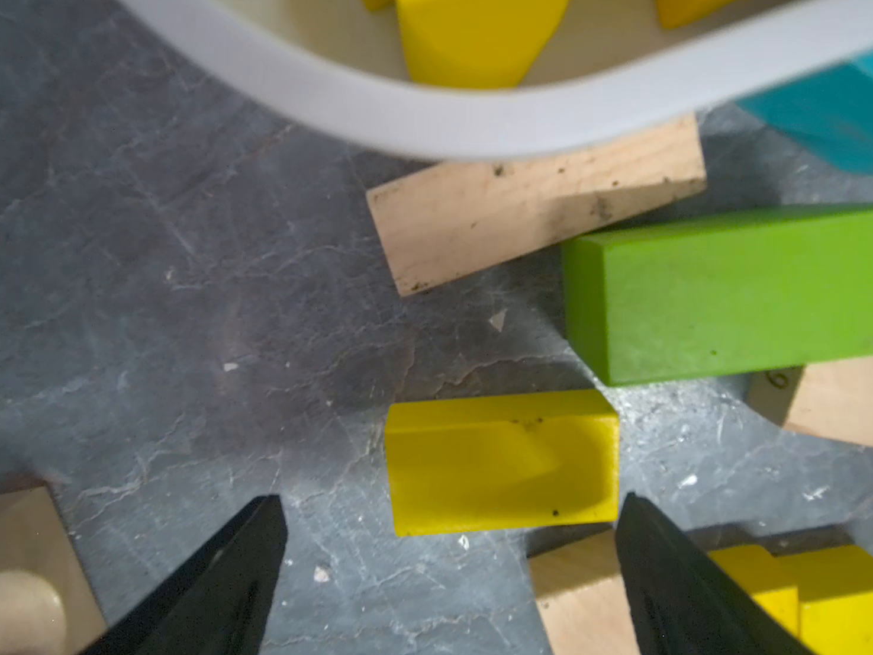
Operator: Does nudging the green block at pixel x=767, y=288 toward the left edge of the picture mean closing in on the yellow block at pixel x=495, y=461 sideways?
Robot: yes
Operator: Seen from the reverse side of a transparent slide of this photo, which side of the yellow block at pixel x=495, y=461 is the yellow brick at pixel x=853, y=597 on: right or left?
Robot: left
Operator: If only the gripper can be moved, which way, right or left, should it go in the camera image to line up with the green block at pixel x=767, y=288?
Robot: right
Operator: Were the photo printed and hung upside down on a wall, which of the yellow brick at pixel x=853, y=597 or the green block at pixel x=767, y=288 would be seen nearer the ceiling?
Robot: the yellow brick
